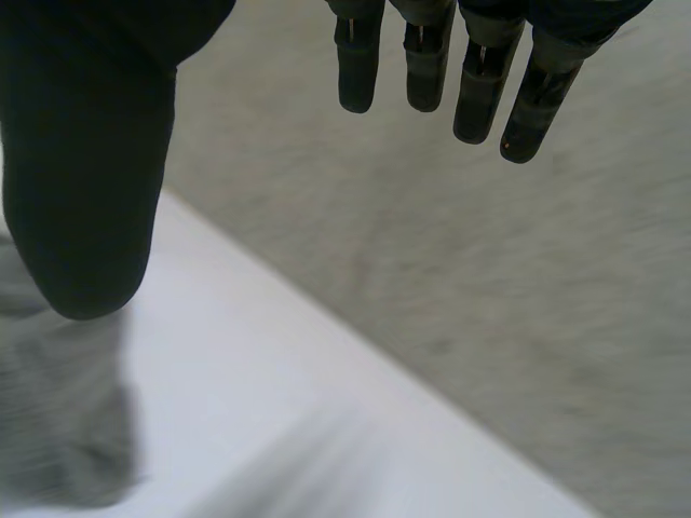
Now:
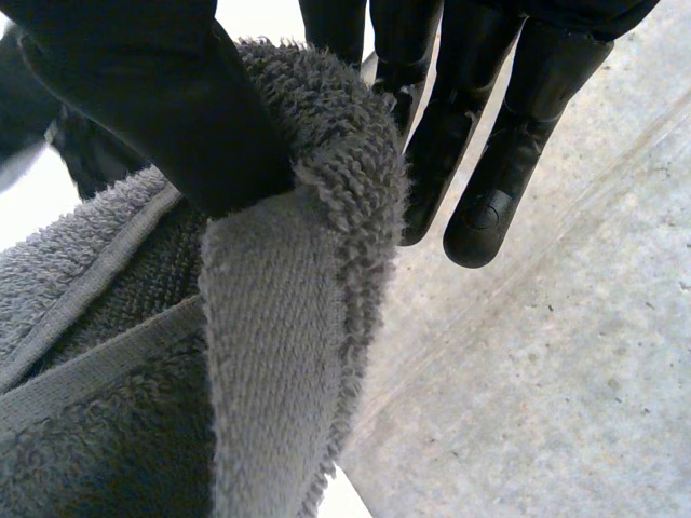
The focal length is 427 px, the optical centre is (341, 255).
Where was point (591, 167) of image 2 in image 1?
out of view
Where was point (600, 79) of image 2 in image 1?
out of view
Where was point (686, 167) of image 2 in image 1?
out of view
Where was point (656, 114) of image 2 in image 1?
out of view
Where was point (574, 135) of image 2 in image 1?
out of view
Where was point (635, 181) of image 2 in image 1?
out of view
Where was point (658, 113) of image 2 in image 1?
out of view
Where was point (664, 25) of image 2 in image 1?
out of view
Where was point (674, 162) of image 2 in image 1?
out of view
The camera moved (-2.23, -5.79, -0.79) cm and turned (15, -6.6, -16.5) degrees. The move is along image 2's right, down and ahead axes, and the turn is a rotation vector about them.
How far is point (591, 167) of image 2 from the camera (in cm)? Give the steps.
Same point in image 1: out of view, so can't triangulate
Estimated depth ~ 67.8 cm
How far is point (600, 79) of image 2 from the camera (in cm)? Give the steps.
Same point in image 1: out of view, so can't triangulate
Estimated depth ~ 70.7 cm
